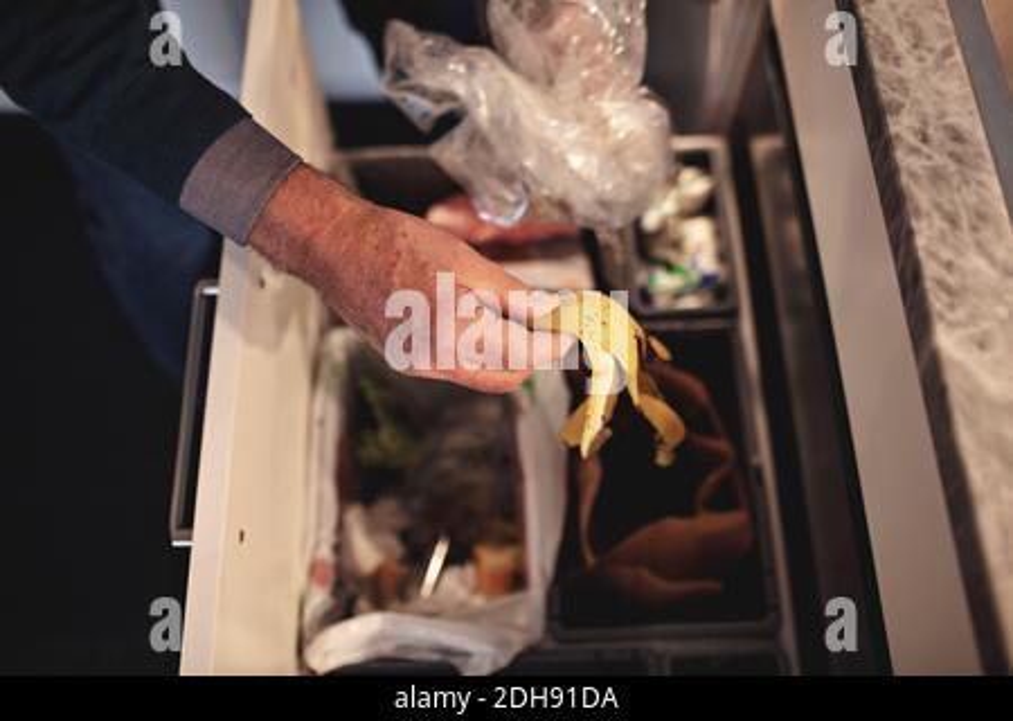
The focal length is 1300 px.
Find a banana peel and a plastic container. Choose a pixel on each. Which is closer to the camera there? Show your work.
Banana peel: at (606, 366), depth ≈ 84.1 cm
Plastic container: at (714, 210), depth ≈ 126.1 cm
Depths: 84.1 < 126.1
Closer to the camera: banana peel
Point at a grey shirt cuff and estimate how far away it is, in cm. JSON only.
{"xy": [237, 179], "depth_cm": 85.9}
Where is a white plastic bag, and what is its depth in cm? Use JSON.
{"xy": [460, 622], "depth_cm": 104.4}
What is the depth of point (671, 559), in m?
1.05
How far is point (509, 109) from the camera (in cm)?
101.1
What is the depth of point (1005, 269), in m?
0.74
